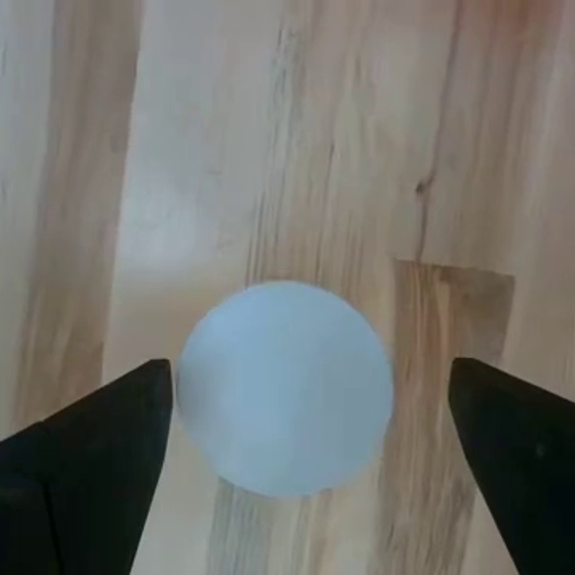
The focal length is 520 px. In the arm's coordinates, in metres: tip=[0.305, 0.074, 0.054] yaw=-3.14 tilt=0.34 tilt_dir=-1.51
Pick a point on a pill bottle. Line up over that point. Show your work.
Pill bottle: at (285, 385)
Spot straight below the gripper: (316, 382)
Offset right in the image: about -0.006 m
Offset up in the image: about 0.001 m
Image right, in the arm's axes = (cos(yaw), sin(yaw)) = (cos(-3.14), sin(-3.14)) = (-1.000, -0.002)
Image up, in the arm's axes = (-sin(yaw), cos(yaw)) = (0.002, -1.000)
Move = offset right * image right + offset up * image up = -0.006 * (-1.000, -0.002) + 0.001 * (0.002, -1.000) = (0.006, -0.001) m
Target = tip + move = (0.305, 0.074) + (0.006, -0.001) = (0.311, 0.073) m
Length of the move = sqrt(0.006^2 + (-0.001)^2) = 0.006 m
Lined up already (within 0.02 m)? 0.006 < 0.02, so yes
